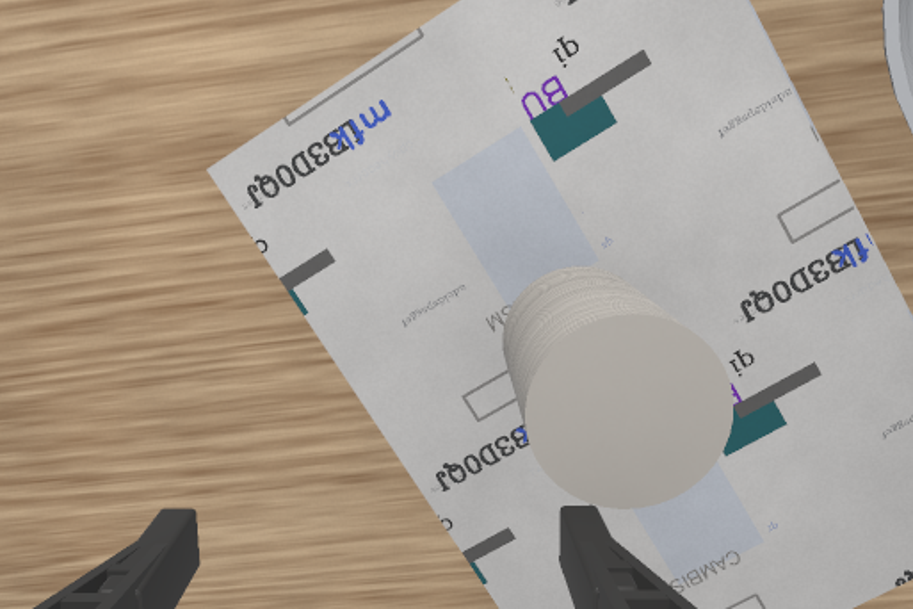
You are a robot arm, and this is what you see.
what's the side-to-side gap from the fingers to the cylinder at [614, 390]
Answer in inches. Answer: right by 1.7 inches
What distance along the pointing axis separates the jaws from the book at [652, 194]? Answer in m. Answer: 0.044 meters
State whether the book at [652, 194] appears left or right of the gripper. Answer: right
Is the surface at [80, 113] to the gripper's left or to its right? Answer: left
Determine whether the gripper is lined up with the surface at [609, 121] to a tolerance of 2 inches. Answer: no
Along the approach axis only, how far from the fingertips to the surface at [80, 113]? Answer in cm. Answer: 6.8 centimeters
